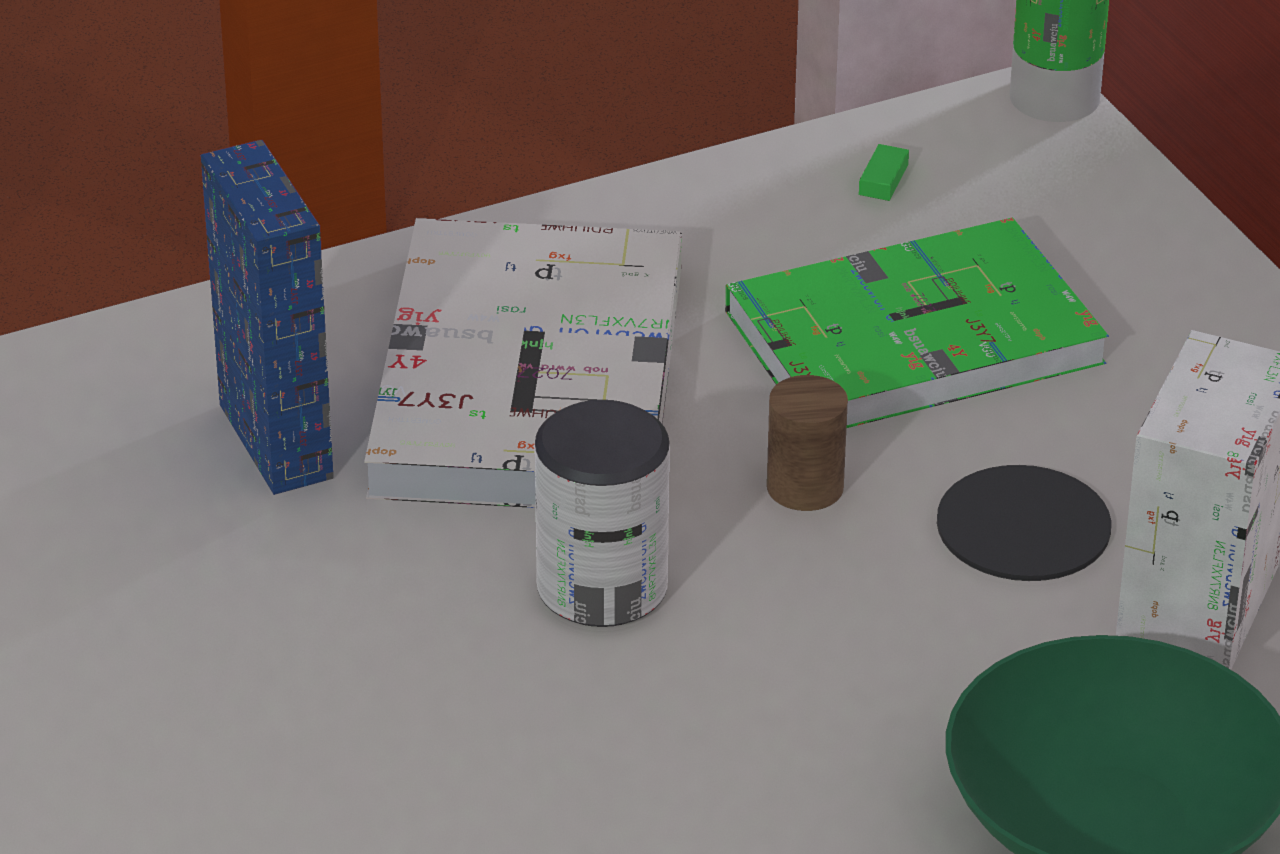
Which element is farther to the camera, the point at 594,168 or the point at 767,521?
the point at 594,168

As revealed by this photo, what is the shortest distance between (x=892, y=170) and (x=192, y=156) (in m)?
1.594

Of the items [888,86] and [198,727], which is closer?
[198,727]

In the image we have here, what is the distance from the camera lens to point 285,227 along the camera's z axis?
2.237m

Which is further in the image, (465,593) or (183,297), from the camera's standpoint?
(183,297)

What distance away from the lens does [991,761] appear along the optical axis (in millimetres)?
2137

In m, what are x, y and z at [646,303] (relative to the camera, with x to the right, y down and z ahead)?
(0.004, -0.075, 2.443)

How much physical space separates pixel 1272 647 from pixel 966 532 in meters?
0.190

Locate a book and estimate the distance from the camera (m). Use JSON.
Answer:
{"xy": [514, 350], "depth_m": 2.405}

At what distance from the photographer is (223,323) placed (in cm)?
234.6

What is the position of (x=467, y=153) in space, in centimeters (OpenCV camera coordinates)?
(-17.4, -27.6, 405.6)

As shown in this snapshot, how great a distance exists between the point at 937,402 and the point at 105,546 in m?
0.503

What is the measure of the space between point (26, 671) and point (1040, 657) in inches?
21.92

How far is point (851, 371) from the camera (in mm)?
2401

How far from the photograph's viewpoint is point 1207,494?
2.151m

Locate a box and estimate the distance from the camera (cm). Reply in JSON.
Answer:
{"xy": [268, 315], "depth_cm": 226.1}

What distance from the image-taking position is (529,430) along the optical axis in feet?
7.692

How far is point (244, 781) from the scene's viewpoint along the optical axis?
215.1cm

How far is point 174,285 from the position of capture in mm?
3877
